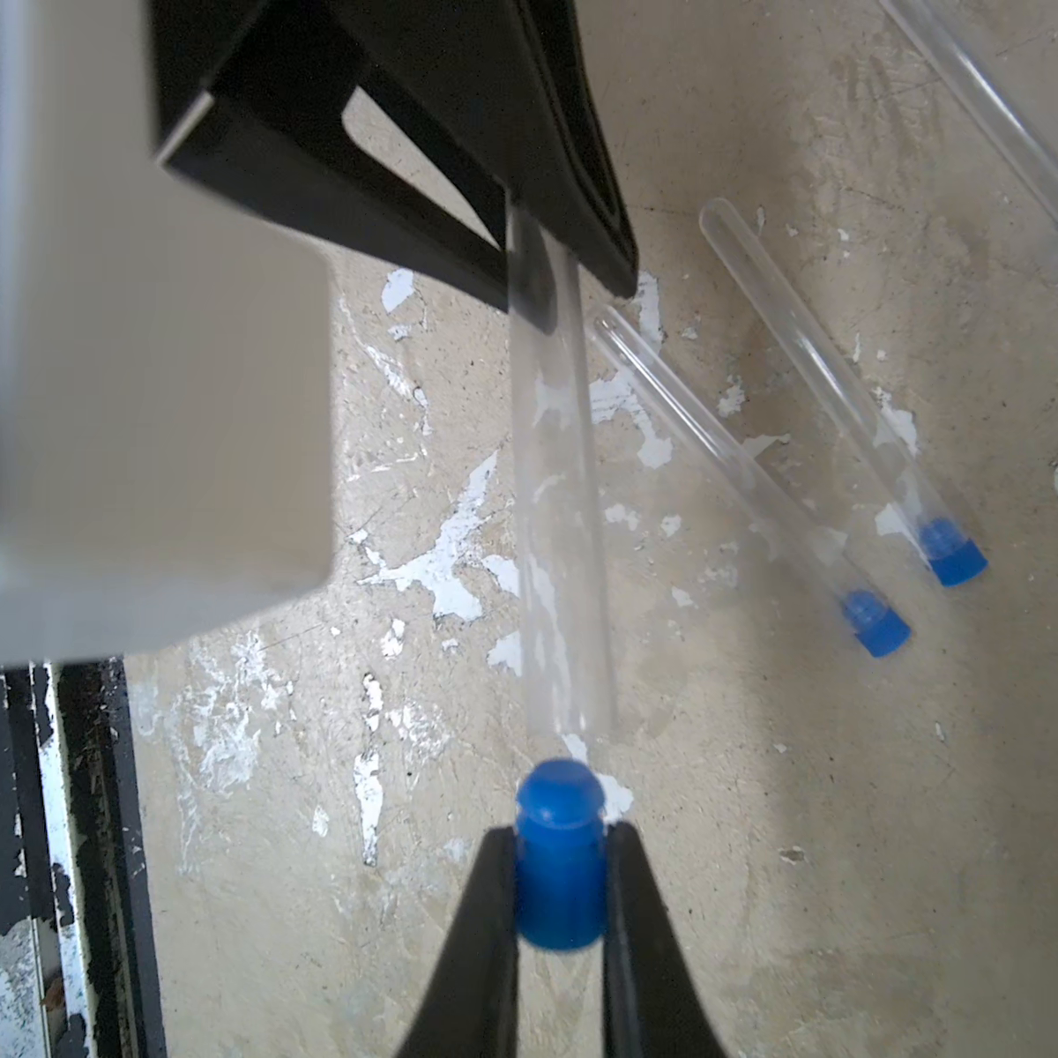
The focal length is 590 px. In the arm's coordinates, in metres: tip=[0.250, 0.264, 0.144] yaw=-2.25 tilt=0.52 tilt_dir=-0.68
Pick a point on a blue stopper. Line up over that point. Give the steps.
Blue stopper: at (559, 902)
Spot straight below the gripper: (553, 865)
Gap right in the image: about 0.000 m
Gap up in the image: about 0.001 m
Image right, in the arm's axes = (cos(yaw), sin(yaw)) = (cos(-2.25), sin(-2.25)) = (-0.628, -0.778)
Image up, in the arm's axes = (-sin(yaw), cos(yaw)) = (0.778, -0.628)
Move = gap right * image right + gap up * image up = 0.000 * (-0.628, -0.778) + 0.001 * (0.778, -0.628) = (0.001, -0.001) m
Goal = tip + move = (0.250, 0.264) + (0.001, -0.001) = (0.251, 0.263) m
Length of the move = sqrt(0.001^2 + (-0.001)^2) = 0.001 m
Already lined up (within 0.02 m)? 0.001 < 0.02, so yes
